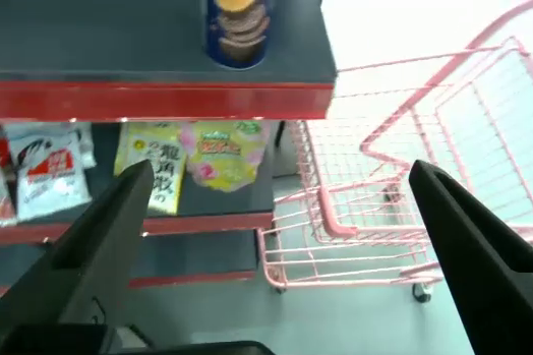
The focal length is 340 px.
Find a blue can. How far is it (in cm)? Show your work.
Position in the image: (238, 18)
Edges: (205, 34), (269, 34)
Span in pixels = 269 - 205 = 64 px
True span ~ 5.5 cm
Distance from the camera = focal length * true span / span in pixels = 340 * 5.5 / 64 = 29.2 cm
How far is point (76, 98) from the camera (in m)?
0.312
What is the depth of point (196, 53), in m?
0.325
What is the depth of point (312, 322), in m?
1.123
